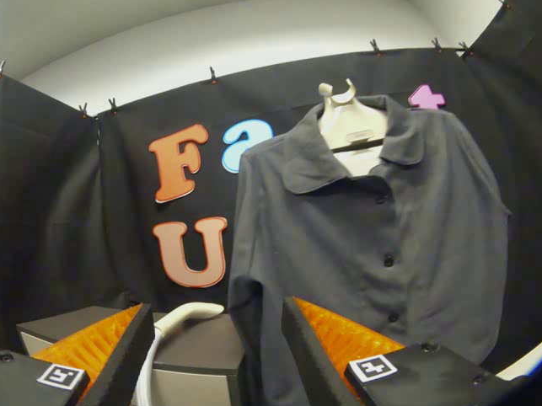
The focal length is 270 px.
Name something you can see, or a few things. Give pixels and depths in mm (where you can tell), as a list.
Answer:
- pale hanger (346, 117)
- dark grey shirt (388, 238): 369 mm
- grey cabinet (195, 381): 338 mm
- sleeve (254, 315): 420 mm

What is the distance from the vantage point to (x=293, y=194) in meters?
0.412

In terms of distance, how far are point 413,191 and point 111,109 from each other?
1430 mm

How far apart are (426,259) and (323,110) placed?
1.188ft

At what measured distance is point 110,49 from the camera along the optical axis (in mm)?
1458

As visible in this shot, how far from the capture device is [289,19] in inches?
56.75

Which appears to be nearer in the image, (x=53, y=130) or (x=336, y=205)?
(x=336, y=205)

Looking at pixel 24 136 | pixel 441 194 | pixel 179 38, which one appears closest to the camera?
pixel 441 194

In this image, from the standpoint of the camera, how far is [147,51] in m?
1.425

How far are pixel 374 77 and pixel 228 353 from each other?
1.308 metres

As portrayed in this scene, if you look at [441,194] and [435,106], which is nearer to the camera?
[441,194]

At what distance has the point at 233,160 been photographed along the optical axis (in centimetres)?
113.5

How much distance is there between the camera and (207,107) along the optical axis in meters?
1.179

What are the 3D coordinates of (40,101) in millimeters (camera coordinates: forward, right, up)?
(730, -930, 473)

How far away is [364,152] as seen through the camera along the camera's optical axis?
0.425 meters

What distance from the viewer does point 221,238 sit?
1.098 meters

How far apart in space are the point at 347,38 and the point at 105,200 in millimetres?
1838

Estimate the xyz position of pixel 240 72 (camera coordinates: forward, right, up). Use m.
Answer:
(1.187, -0.125, 0.737)
